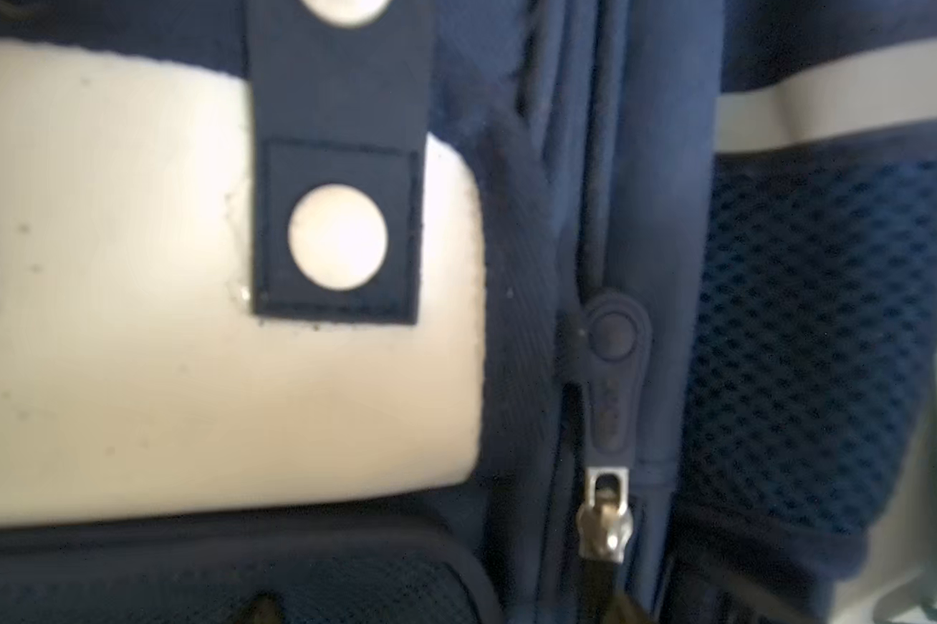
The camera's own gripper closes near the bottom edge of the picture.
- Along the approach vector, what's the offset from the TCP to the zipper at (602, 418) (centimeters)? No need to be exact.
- 2cm
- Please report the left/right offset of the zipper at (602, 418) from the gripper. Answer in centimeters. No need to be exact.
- right 3cm
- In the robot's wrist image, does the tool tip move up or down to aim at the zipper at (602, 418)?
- up
